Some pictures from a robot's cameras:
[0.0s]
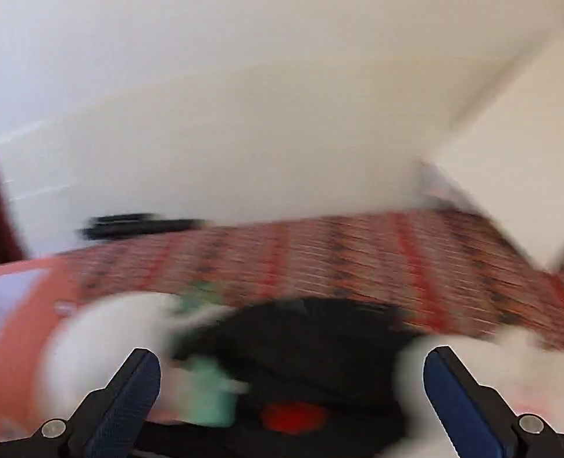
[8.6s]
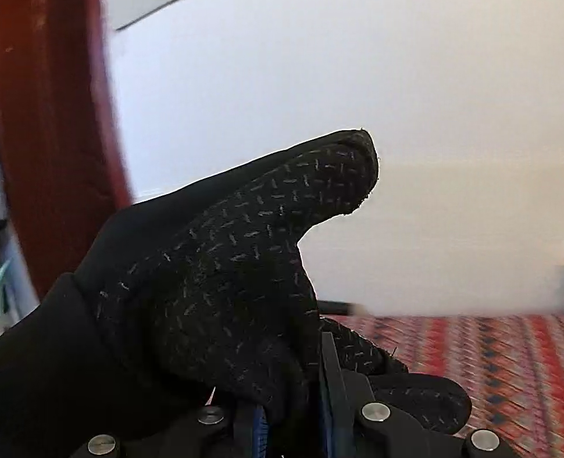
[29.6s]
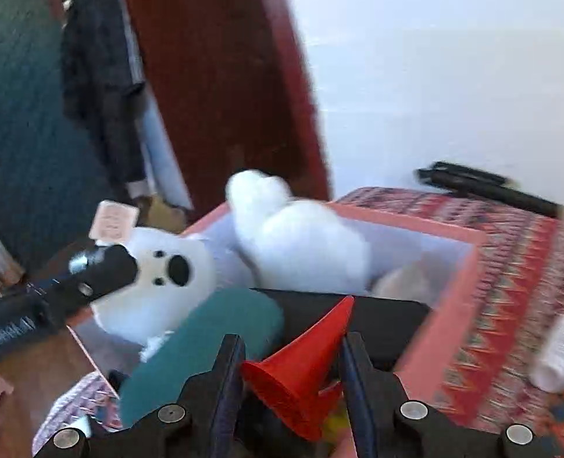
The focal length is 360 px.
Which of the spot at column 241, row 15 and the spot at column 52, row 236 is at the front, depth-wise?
spot at column 241, row 15
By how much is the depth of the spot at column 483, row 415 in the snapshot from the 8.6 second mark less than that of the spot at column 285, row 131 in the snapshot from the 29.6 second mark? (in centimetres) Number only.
158.3
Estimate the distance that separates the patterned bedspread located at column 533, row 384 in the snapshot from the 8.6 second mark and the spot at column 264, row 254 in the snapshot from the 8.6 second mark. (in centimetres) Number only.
60.0
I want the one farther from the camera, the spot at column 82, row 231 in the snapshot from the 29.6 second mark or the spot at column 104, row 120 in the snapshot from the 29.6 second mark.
spot at column 82, row 231 in the snapshot from the 29.6 second mark
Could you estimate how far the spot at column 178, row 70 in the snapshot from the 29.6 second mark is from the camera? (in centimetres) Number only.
157.3
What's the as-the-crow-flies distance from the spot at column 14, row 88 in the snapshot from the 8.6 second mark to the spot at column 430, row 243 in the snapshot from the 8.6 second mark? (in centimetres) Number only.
199.6
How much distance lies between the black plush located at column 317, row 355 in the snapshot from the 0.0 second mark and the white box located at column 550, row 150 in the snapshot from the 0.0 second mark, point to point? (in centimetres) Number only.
57.1
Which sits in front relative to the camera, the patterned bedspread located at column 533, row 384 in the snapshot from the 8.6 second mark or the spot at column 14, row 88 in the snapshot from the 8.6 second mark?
patterned bedspread located at column 533, row 384 in the snapshot from the 8.6 second mark
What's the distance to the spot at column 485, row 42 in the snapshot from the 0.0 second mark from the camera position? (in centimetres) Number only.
58.8
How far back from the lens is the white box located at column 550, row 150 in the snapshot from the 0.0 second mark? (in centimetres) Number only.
50.1
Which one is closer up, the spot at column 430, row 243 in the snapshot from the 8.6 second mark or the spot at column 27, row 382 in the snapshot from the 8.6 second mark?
spot at column 27, row 382 in the snapshot from the 8.6 second mark
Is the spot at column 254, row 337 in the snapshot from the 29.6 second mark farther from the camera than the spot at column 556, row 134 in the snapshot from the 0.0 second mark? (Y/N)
N
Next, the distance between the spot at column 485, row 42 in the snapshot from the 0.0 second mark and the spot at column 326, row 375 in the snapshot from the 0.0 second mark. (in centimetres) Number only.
72.4
